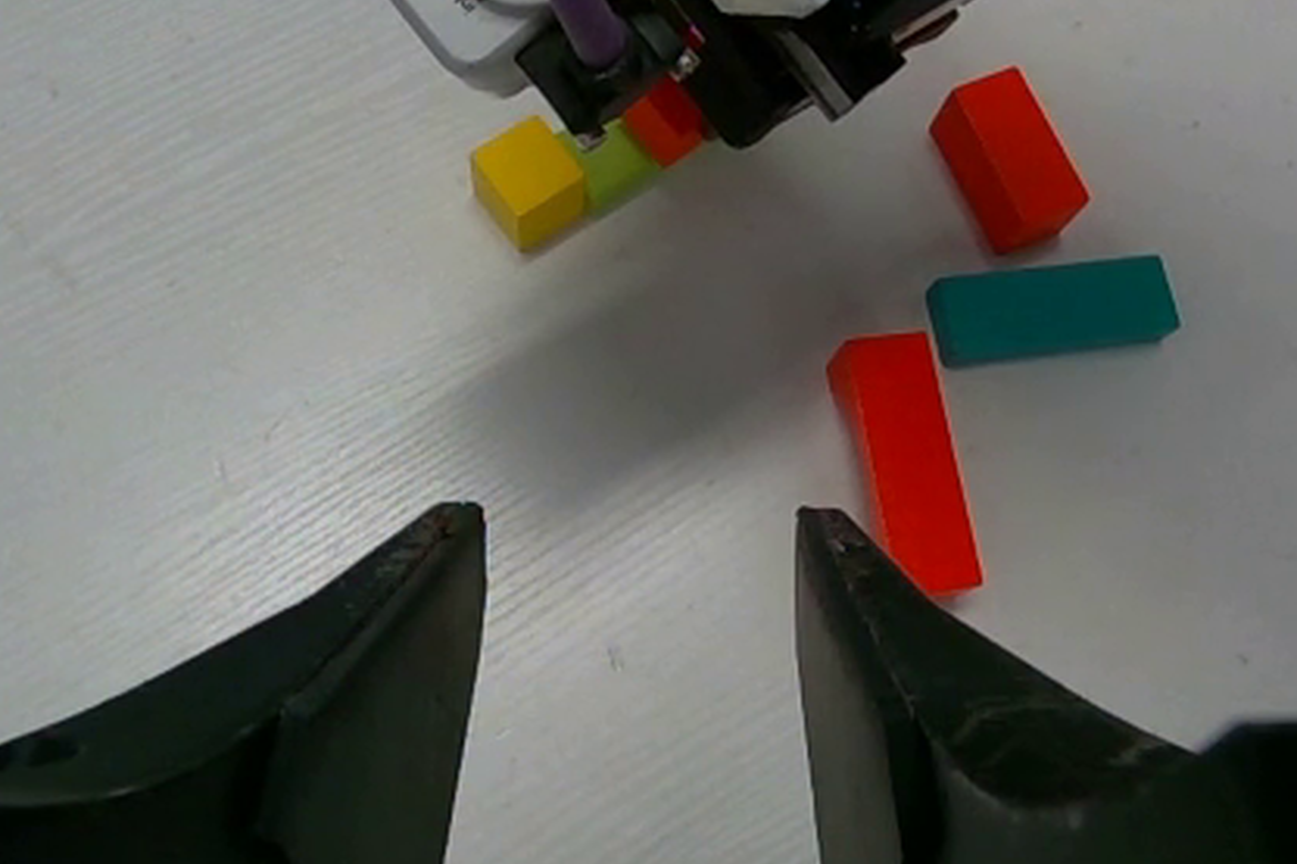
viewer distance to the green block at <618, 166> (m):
0.37
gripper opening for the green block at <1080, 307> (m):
0.03
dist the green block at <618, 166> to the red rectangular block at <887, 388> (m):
0.10
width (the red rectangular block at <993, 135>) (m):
0.03
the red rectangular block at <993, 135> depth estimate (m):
0.38
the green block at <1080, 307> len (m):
0.08
